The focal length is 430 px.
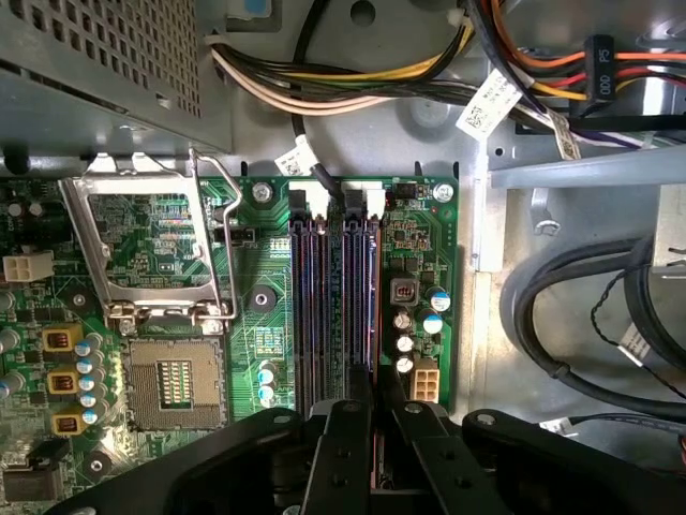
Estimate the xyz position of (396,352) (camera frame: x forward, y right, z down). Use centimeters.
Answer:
(17.3, 2.1, 3.7)

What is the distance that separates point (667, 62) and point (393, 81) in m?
0.10

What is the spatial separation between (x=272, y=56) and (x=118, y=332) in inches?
5.10

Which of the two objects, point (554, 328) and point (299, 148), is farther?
point (554, 328)

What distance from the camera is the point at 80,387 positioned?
0.18 metres

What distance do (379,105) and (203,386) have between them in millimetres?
139

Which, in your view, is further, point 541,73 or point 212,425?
point 212,425

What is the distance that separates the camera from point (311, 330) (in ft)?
0.55

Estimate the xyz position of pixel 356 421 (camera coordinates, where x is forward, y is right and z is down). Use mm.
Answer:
(112, 3, 42)

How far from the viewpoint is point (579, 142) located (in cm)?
16.9

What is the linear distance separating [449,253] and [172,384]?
5.11 inches

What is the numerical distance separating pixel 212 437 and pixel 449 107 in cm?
15.0

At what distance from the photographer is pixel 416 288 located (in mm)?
170

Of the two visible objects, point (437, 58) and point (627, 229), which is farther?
point (627, 229)

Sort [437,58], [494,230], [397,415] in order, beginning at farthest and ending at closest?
[494,230] → [437,58] → [397,415]

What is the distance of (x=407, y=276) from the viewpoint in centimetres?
17.1

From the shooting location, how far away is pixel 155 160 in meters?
0.14

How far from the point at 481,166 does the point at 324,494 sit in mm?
144

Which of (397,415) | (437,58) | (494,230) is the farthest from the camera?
(494,230)

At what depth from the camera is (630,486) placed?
0.258 feet

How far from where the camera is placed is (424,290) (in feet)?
0.58

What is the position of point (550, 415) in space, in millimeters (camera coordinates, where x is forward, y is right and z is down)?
(200, 98, 73)

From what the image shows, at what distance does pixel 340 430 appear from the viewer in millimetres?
105
